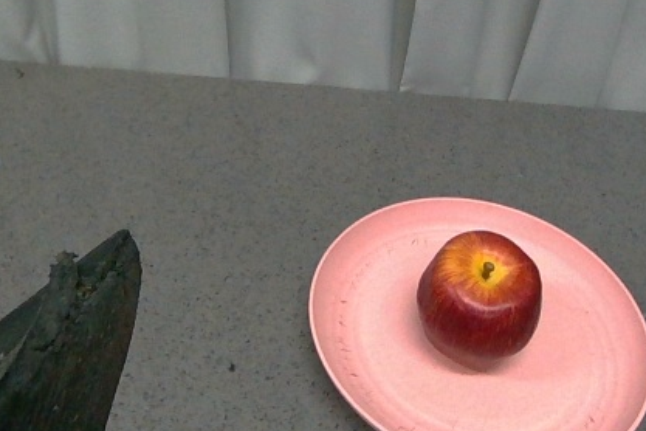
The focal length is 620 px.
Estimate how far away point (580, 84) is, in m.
0.699
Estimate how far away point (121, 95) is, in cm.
69.3
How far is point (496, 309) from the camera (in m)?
0.369
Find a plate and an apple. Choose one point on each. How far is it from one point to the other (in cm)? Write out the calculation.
Plate: pixel (583, 393), depth ≈ 39.3 cm
Apple: pixel (477, 296), depth ≈ 37.2 cm
Gap across the image ≈ 9.9 cm
Depth gap = 39.3 - 37.2 = 2.1 cm
Total distance = sqrt(gap across the image^2 + depth gap^2) = sqrt(9.9^2 + 2.1^2) = 10.1 cm
